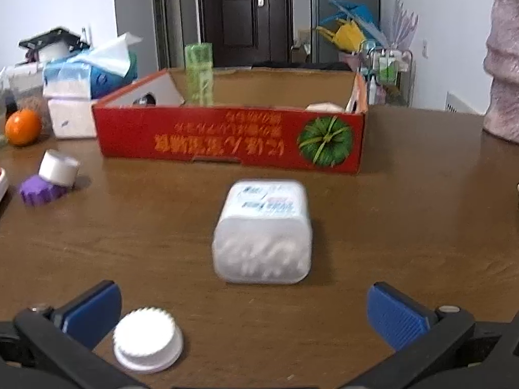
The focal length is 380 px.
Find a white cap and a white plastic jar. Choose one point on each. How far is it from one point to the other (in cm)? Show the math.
White cap: at (52, 177), depth ~ 37.5 cm
White plastic jar: at (263, 232), depth ~ 25.1 cm
Gap across the image ~ 22.4 cm
Depth gap = 37.5 - 25.1 = 12.4 cm
Distance = sqrt(gap across the image**2 + depth gap**2) = sqrt(22.4**2 + 12.4**2) = 25.6 cm
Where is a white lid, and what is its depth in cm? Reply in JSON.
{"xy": [148, 347], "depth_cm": 19.5}
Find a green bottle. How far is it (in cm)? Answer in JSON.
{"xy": [198, 74], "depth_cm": 43.8}
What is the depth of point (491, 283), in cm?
23.9
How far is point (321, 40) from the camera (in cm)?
278.7
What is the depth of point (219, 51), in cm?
456.9
